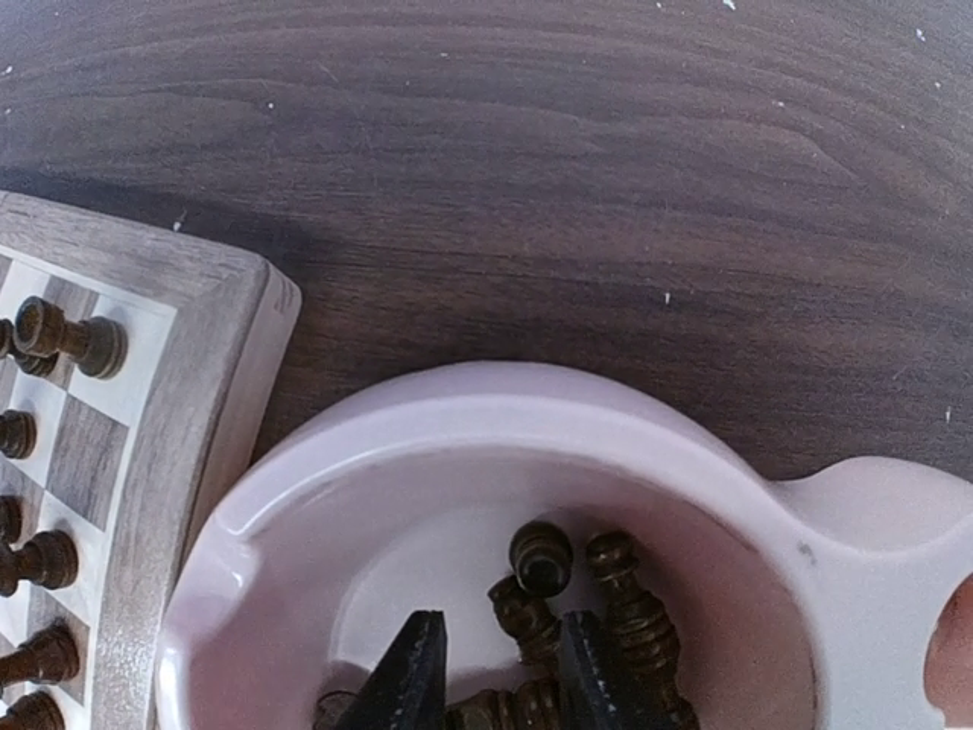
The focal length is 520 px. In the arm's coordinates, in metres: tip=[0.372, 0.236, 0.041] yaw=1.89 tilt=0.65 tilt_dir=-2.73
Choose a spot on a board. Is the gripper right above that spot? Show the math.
Board: pixel (140, 449)
Spot straight below the gripper: (508, 615)
Gap right in the image ≈ -0.092 m
Gap up in the image ≈ 0.037 m
Image right, in the arm's axes = (cos(yaw), sin(yaw)) = (cos(1.89), sin(1.89)) = (-0.314, 0.949)
Image up, in the arm's axes = (-sin(yaw), cos(yaw)) = (-0.949, -0.314)
Move = gap right · image right + gap up · image up = -0.092 · (-0.314, 0.949) + 0.037 · (-0.949, -0.314) = (-0.006, -0.099) m
Goal = tip + move = (0.372, 0.236) + (-0.006, -0.099) = (0.366, 0.137) m
Length of the move = √((-0.006)² + (-0.099)²) = 0.099 m
Lined up (within 0.02 m)? 0.099 ≥ 0.02, so no
